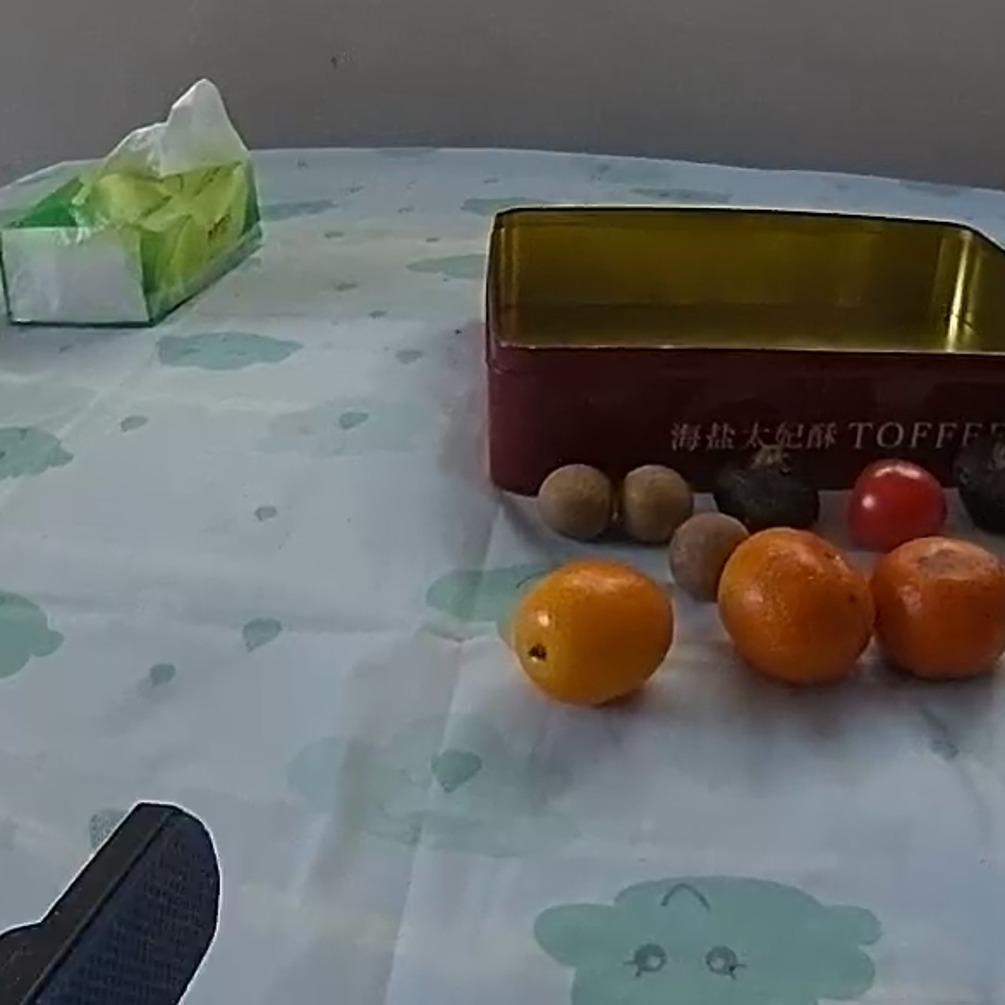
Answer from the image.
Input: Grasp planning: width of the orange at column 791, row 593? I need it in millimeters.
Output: 42 mm
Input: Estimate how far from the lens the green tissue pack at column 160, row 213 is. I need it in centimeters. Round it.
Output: 47 cm
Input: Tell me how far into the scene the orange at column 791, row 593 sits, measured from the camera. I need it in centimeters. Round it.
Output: 26 cm
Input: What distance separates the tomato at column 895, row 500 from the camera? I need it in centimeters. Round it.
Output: 32 cm
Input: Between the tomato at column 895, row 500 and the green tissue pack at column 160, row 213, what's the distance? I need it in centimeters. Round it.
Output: 38 cm
